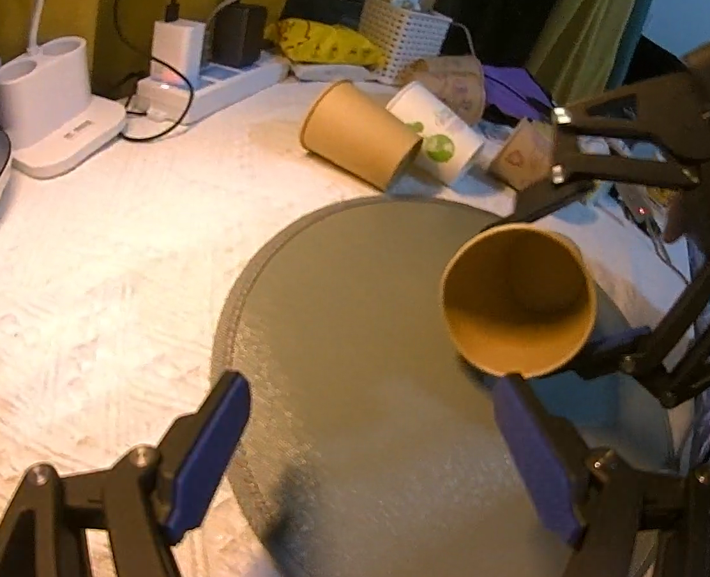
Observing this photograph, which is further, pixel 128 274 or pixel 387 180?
pixel 387 180

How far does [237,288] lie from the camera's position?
0.197 meters

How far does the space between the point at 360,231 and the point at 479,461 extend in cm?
16.0

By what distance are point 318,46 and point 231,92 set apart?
0.129m

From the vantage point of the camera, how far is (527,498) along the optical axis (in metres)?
0.156

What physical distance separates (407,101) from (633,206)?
12.63 inches

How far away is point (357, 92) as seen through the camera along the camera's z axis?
275 mm

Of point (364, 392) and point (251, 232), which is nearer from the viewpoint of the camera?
point (364, 392)

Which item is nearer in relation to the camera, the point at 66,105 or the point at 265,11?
the point at 66,105

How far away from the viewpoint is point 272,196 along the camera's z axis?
0.261 m

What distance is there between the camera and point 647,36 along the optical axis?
49.19 inches

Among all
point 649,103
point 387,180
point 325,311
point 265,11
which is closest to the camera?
point 649,103

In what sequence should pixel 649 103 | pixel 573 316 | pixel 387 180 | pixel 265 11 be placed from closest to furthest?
1. pixel 649 103
2. pixel 573 316
3. pixel 387 180
4. pixel 265 11

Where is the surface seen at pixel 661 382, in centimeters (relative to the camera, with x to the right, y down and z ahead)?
(13.4, 4.3, 12.9)

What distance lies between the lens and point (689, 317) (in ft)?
0.380

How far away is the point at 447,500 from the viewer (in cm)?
14.9

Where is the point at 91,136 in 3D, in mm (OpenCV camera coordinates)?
(-202, -113, 232)

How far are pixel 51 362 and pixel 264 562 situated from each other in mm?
125

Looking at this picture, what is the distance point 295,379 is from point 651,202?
60.7 centimetres

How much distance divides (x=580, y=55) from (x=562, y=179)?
3.758ft

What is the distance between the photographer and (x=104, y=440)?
0.125 metres

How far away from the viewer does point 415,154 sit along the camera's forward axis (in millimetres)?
299

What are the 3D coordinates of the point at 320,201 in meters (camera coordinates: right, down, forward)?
(-0.024, -0.061, 0.271)
